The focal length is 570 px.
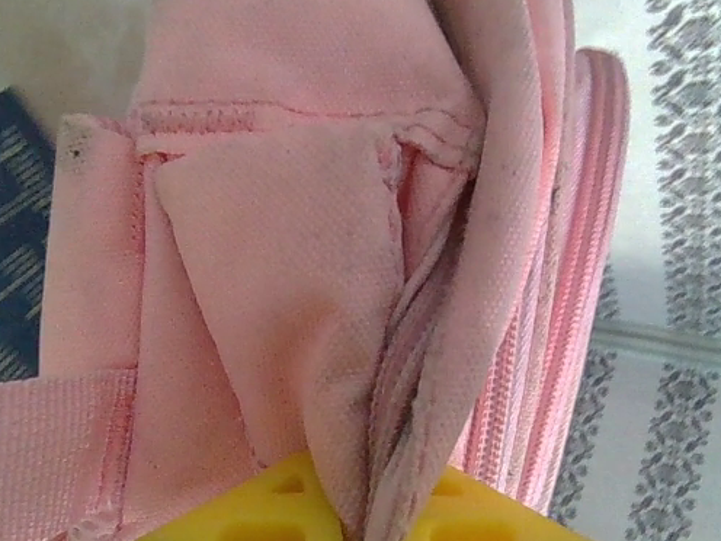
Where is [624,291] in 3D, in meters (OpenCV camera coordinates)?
(0.358, 0.029, 0.773)

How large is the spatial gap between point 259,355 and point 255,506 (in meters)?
0.025

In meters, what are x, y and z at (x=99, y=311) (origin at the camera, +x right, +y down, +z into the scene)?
(-0.050, 0.008, 0.109)

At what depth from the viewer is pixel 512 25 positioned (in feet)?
0.279

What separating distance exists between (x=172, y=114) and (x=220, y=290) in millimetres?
33

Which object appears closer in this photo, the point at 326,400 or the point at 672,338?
the point at 326,400

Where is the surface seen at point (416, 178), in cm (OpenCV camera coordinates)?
(0.9, -1.4, 8.8)

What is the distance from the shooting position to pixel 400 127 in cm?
8.8

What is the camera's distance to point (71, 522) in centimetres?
10.9

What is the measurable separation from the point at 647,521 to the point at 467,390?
2.661 feet

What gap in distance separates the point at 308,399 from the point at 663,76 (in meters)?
0.489

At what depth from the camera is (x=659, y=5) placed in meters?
0.412

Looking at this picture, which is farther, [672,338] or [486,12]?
[672,338]

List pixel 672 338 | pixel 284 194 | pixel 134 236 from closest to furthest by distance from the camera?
pixel 284 194
pixel 134 236
pixel 672 338

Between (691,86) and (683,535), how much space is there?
0.557 meters

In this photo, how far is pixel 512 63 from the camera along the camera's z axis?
0.275ft

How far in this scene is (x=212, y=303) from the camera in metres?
0.096

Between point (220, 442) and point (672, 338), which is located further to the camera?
point (672, 338)

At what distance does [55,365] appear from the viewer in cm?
10.9

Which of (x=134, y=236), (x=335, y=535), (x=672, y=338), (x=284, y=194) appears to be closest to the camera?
(x=335, y=535)

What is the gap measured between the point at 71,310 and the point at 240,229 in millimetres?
42

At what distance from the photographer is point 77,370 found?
0.109 meters

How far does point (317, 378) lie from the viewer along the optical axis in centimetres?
8.1
